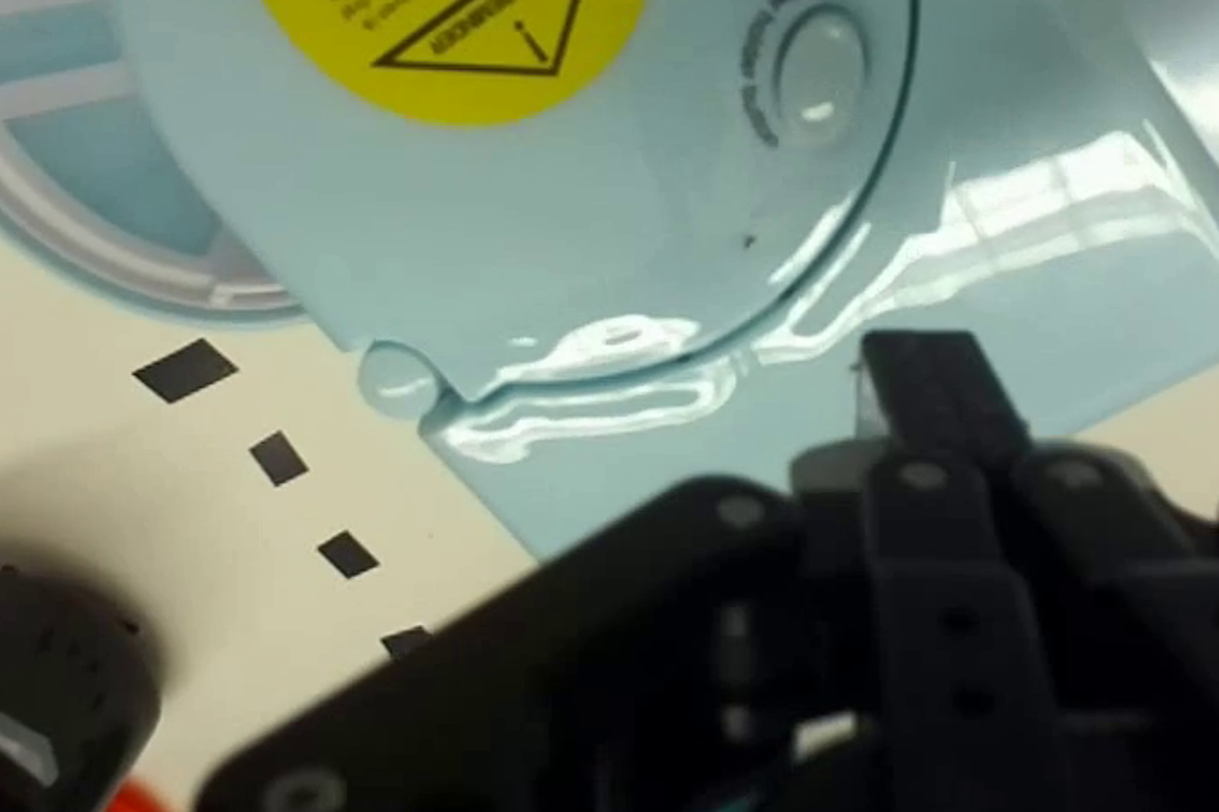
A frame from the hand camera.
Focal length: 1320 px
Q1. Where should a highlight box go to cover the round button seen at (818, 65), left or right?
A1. right

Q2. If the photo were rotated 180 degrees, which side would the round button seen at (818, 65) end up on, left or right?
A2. left

